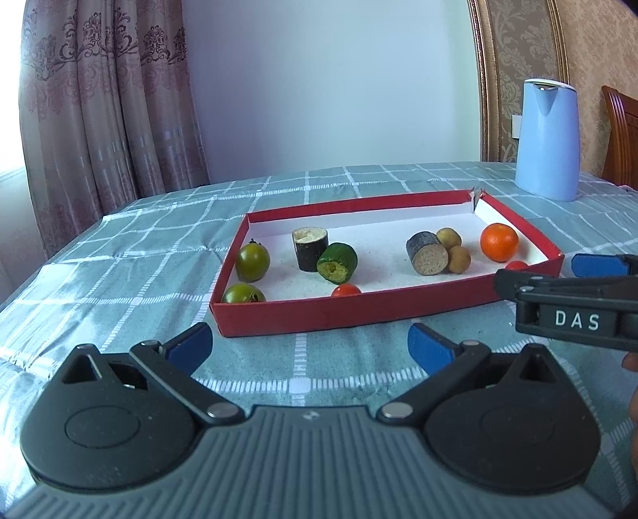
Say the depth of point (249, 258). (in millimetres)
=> The depth of point (249, 258) is 278 mm.
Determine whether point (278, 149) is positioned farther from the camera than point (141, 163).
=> Yes.
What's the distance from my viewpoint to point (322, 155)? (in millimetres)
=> As far as I can tell, point (322, 155) is 1205 mm from the camera.
